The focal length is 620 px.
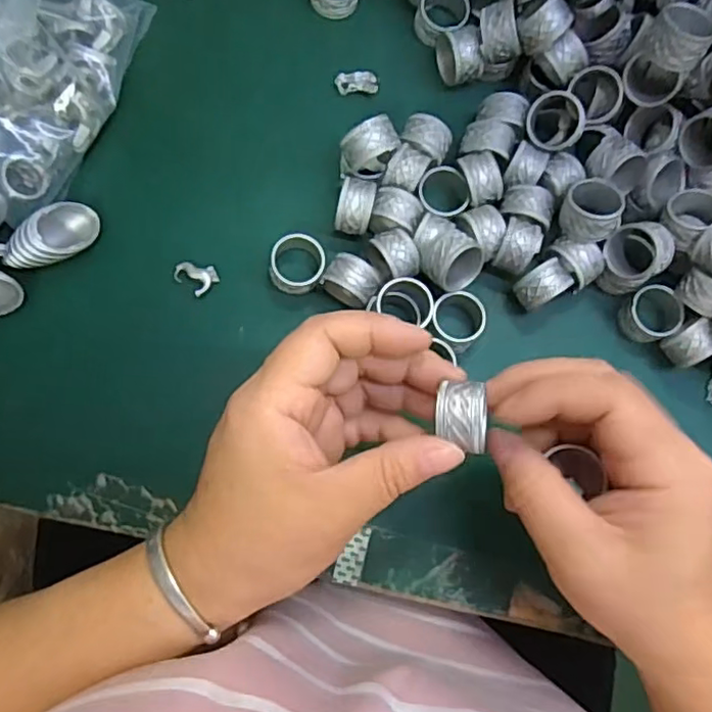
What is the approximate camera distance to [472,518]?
1.028 ft

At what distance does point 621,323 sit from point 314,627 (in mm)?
218

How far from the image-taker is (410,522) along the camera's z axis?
31.1 cm

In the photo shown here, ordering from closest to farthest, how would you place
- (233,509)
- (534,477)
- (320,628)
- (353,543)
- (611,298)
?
(233,509) → (534,477) → (320,628) → (353,543) → (611,298)

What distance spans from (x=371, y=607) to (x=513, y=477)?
11.8 centimetres

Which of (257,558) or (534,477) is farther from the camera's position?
(534,477)

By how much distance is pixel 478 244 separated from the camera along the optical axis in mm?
311

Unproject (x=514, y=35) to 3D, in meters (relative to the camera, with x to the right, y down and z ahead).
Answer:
(0.080, -0.163, 0.321)

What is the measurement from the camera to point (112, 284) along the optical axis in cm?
31.7

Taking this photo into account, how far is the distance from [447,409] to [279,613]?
0.380ft

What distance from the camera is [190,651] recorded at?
21.6 centimetres

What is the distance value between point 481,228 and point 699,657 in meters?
0.20

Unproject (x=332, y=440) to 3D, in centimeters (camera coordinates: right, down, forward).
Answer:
(-1.0, 3.5, 25.5)

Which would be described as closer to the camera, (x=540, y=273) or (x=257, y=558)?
(x=257, y=558)

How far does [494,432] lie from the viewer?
256 mm

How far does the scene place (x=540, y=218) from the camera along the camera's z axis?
0.32 m

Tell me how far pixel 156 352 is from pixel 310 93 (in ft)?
0.54

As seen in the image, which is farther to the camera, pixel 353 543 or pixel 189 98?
pixel 189 98

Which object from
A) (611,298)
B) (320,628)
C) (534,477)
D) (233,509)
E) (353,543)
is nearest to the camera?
(233,509)

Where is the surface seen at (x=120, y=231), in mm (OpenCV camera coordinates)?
(-123, -65, 323)

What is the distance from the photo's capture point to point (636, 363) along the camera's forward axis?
33.5 cm

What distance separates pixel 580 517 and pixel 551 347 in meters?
0.13

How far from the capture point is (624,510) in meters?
0.22
